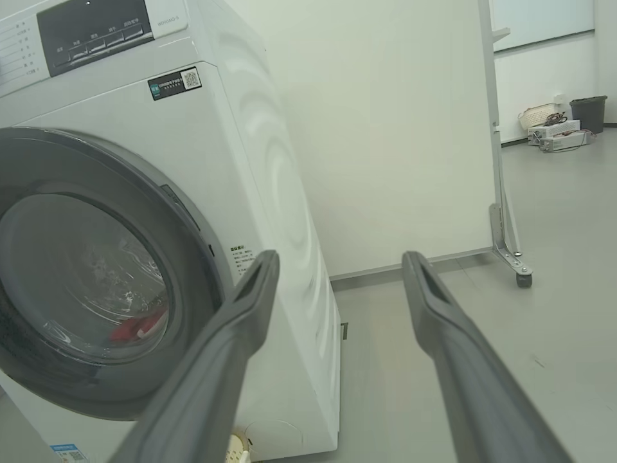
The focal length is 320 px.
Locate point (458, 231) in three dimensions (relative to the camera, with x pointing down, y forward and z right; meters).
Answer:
(0.000, 1.004, 0.492)

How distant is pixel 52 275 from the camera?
538 millimetres

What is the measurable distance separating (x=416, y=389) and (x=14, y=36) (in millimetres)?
852

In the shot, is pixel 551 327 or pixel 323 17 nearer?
pixel 551 327

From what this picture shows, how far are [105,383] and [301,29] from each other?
97.7 centimetres

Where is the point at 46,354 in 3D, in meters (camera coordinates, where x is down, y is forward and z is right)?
(0.208, 0.532, -0.445)

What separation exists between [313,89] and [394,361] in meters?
0.80

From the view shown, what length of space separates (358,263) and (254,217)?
69.1cm

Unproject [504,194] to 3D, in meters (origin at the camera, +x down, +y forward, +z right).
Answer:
(-0.120, 0.975, 0.627)

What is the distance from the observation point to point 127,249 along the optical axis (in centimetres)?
49.9

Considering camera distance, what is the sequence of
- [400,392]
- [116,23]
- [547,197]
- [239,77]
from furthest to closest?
[547,197]
[400,392]
[239,77]
[116,23]

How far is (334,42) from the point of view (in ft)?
3.04

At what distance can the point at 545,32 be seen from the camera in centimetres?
273.4

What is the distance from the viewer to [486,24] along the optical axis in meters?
0.87

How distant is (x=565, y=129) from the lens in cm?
240.8

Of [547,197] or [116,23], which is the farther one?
[547,197]

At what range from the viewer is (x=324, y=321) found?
70.5cm

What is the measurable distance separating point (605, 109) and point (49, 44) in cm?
380.7

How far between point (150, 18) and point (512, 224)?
105.6 centimetres

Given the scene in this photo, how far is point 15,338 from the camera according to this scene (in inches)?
20.39

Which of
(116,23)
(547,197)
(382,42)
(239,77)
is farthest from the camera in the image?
(547,197)

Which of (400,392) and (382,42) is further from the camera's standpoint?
(382,42)

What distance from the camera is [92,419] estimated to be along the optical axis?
1.921 ft
